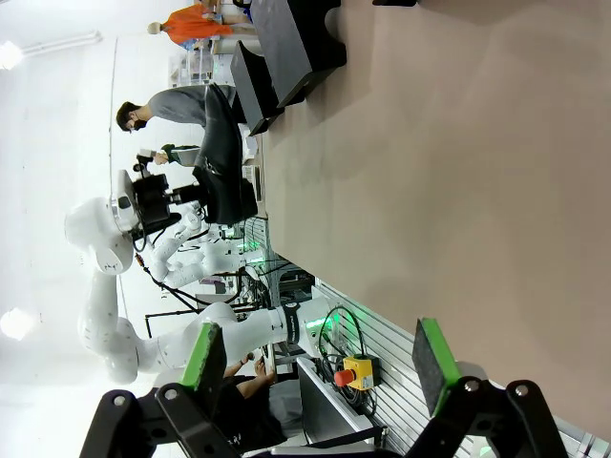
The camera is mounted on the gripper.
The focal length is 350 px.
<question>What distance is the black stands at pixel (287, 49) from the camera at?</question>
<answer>54.0 centimetres, roughly.</answer>
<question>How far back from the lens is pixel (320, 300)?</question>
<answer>108.1 centimetres, roughly.</answer>
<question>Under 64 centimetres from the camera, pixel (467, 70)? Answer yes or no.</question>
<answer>Yes.</answer>
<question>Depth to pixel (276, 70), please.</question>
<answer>Around 62.5 centimetres.</answer>
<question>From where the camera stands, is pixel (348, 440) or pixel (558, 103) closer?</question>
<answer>I'd say pixel (558, 103).</answer>
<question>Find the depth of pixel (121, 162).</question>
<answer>About 477.6 centimetres.</answer>
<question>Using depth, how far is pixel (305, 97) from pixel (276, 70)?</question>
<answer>Estimated: 11.1 centimetres.</answer>
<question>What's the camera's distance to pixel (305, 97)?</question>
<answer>Close to 71.7 centimetres.</answer>
